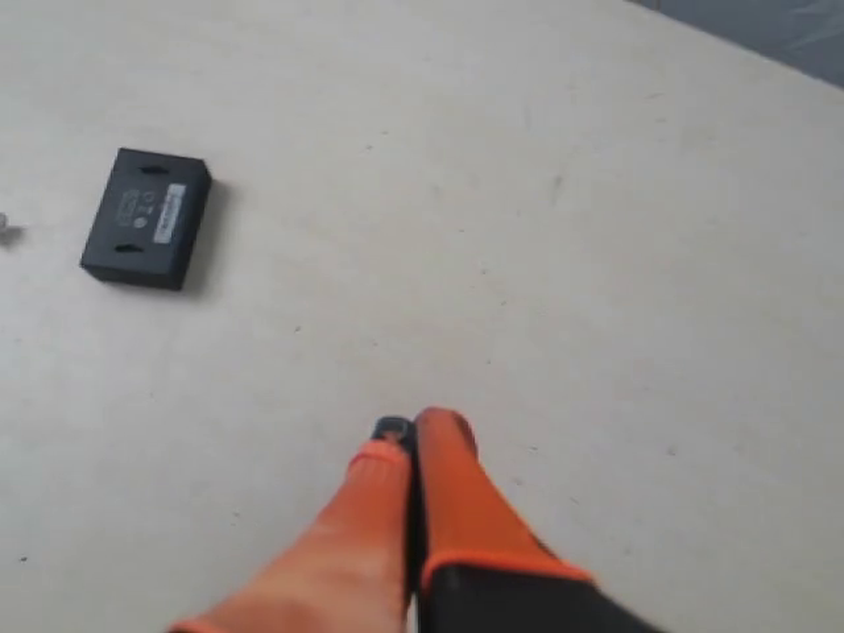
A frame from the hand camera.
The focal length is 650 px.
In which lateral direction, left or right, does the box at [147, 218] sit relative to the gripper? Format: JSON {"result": "left"}
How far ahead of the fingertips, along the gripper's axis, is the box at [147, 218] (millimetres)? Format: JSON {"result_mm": 288}
